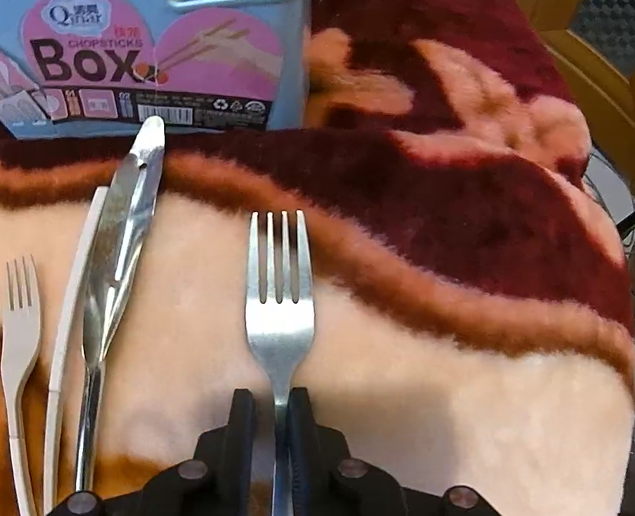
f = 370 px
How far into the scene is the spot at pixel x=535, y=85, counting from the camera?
~192 mm
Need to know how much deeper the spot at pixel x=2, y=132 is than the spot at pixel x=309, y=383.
~51 mm
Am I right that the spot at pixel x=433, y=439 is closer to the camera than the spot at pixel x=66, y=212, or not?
yes
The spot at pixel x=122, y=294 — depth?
~123 mm
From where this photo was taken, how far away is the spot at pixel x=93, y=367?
~110 mm
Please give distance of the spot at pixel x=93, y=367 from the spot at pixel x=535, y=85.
~289 mm
